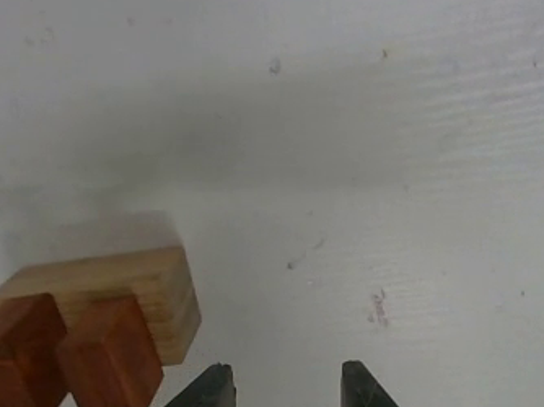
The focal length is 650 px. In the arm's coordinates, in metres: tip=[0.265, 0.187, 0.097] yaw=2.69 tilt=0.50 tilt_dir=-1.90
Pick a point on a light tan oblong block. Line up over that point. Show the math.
Light tan oblong block: at (119, 282)
Where the gripper would land: (309, 267)
Offset right in the picture ≈ -0.056 m
Offset up in the picture ≈ 0.005 m (measured parallel to the ground, though from here the point appears below the landing spot)
Picture right, in the arm's axes = (cos(yaw), sin(yaw)) = (cos(2.69), sin(2.69)) = (-0.900, 0.436)
Picture up, in the arm's axes = (-sin(yaw), cos(yaw)) = (-0.436, -0.900)
Move = offset right × picture right + offset up × picture up = -0.056 × (-0.900, 0.436) + 0.005 × (-0.436, -0.900) = (0.048, -0.029) m
Target = tip + move = (0.265, 0.187) + (0.048, -0.029) = (0.313, 0.158) m
Length of the move = √(0.048² + (-0.029)²) = 0.056 m
Already lined up (within 0.02 m)? 0.056 ≥ 0.02, so no
